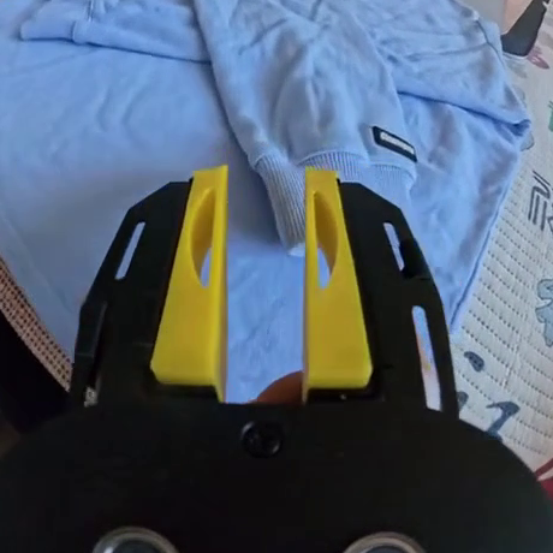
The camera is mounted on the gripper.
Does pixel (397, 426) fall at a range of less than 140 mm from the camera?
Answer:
yes
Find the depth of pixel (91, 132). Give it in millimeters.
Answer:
191 mm
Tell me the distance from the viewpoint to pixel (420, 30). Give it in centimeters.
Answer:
31.8 cm
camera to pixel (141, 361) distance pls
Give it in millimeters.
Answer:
67 mm
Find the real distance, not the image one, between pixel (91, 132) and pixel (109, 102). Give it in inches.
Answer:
1.2 in
